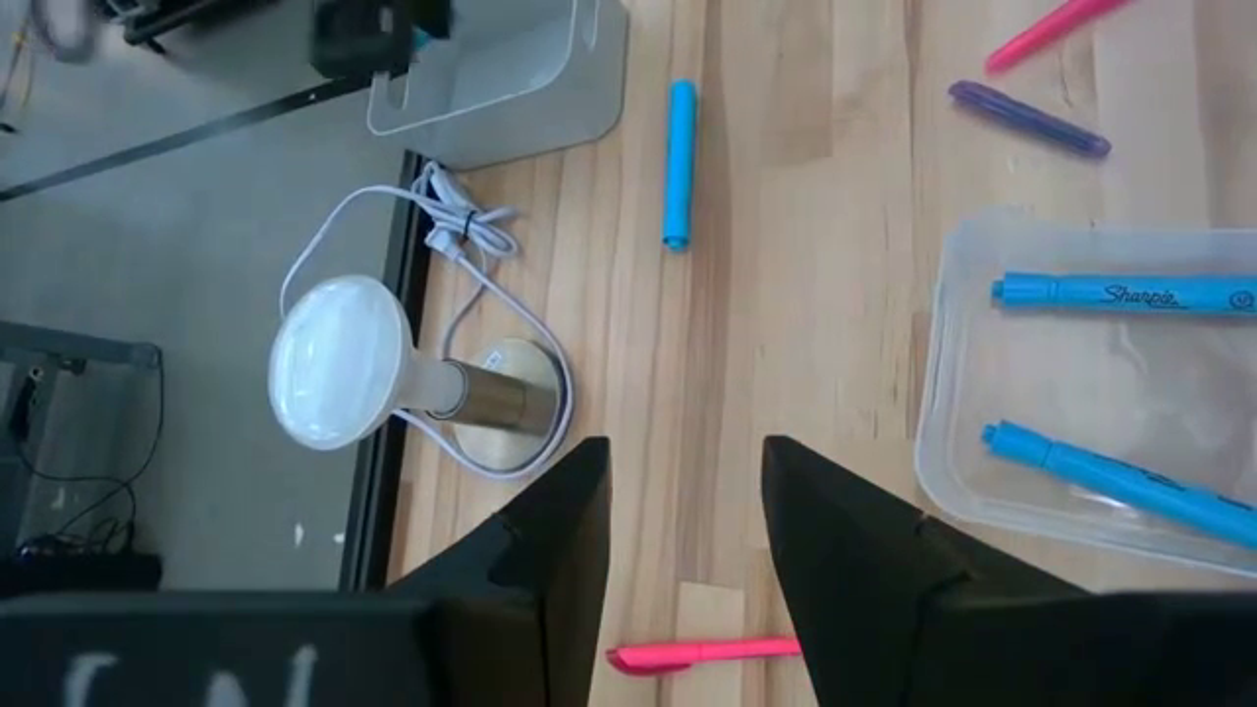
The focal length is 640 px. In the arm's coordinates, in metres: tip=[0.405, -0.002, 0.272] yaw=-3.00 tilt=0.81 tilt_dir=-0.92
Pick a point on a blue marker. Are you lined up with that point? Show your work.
Blue marker: pixel (1214, 513)
Where the gripper would land if lowered vertically: (891, 544)
Gap right in the image ≈ 0.133 m
Gap up in the image ≈ 0.008 m
Image right, in the arm's axes = (cos(yaw), sin(yaw)) = (cos(-3.00), sin(-3.00)) = (-0.990, -0.141)
Image up, in the arm's axes = (-sin(yaw), cos(yaw)) = (0.141, -0.990)
Move = gap right * image right + gap up * image up = 0.133 * (-0.990, -0.141) + 0.008 * (0.141, -0.990) = (-0.131, -0.027) m
New position = tip + move = (0.405, -0.002) + (-0.131, -0.027) = (0.274, -0.029) m
Length of the move = sqrt((-0.131)^2 + (-0.027)^2) = 0.134 m
Lined up (within 0.02 m)? 0.134 >= 0.02, so no
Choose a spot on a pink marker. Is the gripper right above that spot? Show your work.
Pink marker: pixel (1049, 30)
Where the gripper would land if lowered vertically: (891, 544)
Gap right in the image ≈ 0.122 m
Gap up in the image ≈ 0.270 m
Image right, in the arm's axes = (cos(yaw), sin(yaw)) = (cos(-3.00), sin(-3.00)) = (-0.990, -0.141)
Image up, in the arm's axes = (-sin(yaw), cos(yaw)) = (0.141, -0.990)
Move = gap right * image right + gap up * image up = 0.122 * (-0.990, -0.141) + 0.270 * (0.141, -0.990) = (-0.083, -0.285) m
New position = tip + move = (0.405, -0.002) + (-0.083, -0.285) = (0.322, -0.287) m
Length of the move = sqrt((-0.083)^2 + (-0.285)^2) = 0.297 m
Lined up (within 0.02 m)? 0.297 >= 0.02, so no
